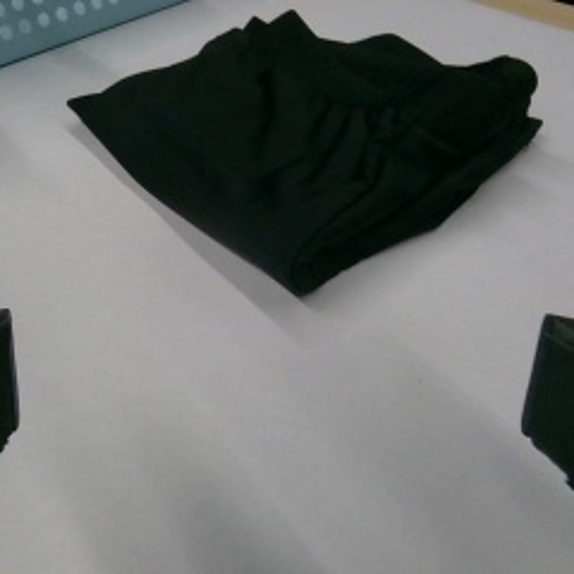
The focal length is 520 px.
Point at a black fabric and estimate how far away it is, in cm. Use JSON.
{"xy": [314, 142], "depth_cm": 26.0}
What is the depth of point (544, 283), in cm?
20.8
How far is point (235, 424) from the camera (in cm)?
17.9
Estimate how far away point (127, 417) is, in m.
0.185
